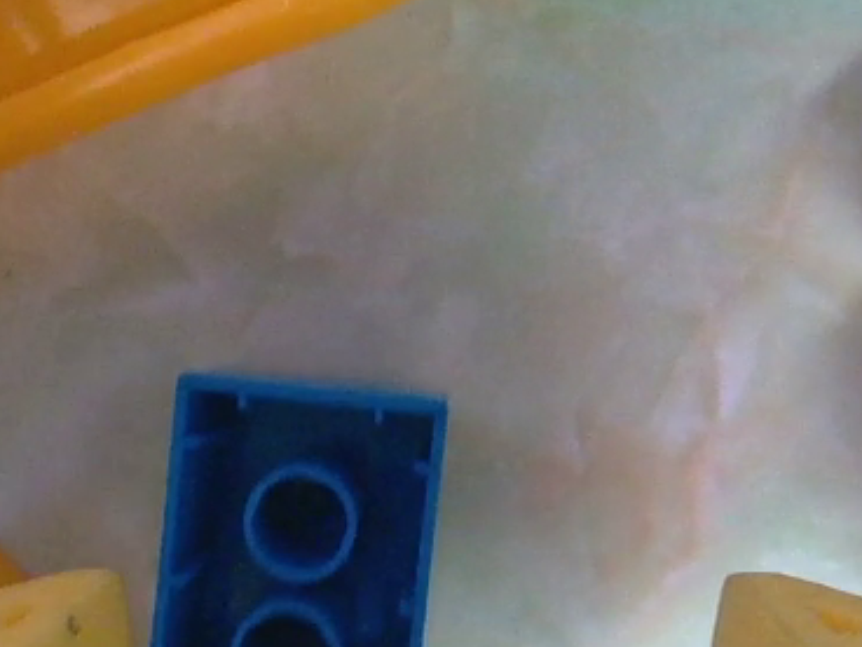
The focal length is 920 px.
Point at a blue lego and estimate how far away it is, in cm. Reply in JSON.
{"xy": [289, 591], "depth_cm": 11.5}
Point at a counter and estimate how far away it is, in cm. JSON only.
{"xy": [645, 298], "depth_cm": 12.8}
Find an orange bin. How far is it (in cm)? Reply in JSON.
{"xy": [15, 15], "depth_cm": 9.3}
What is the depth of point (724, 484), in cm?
12.7
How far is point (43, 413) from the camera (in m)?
0.131
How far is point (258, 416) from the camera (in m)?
0.117
